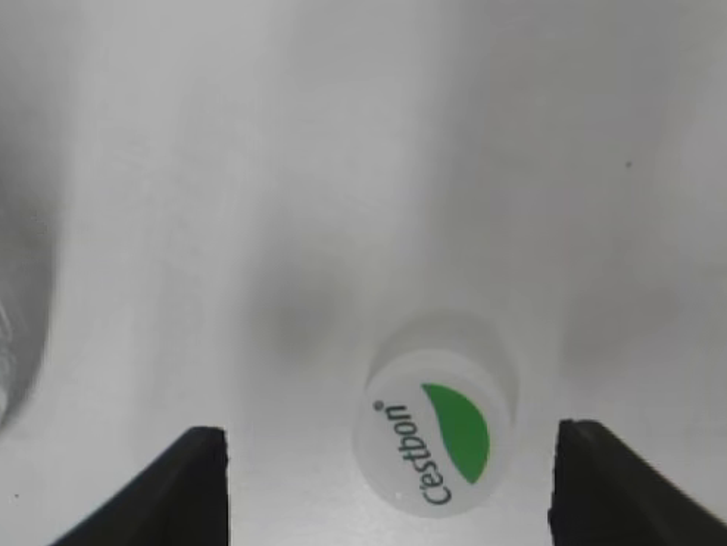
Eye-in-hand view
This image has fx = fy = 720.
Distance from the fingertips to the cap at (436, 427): 0.028 meters.
